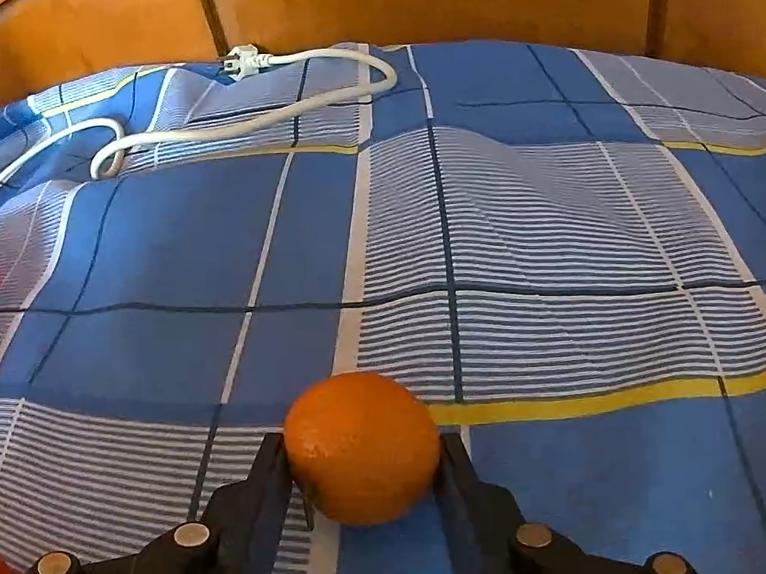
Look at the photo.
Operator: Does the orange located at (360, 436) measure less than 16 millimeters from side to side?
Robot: no
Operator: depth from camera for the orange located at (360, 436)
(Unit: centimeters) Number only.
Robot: 9.9
